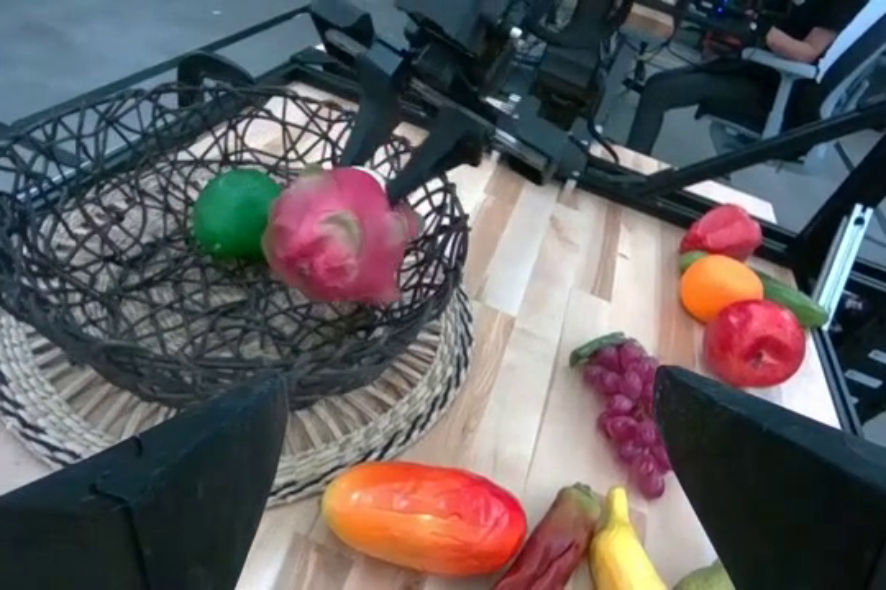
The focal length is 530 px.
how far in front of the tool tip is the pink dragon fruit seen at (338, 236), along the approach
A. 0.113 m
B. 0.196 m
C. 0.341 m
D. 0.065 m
B

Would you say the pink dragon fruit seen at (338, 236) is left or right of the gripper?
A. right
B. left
B

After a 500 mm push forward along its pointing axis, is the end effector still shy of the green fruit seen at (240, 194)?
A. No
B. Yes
A

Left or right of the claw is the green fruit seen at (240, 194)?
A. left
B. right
A

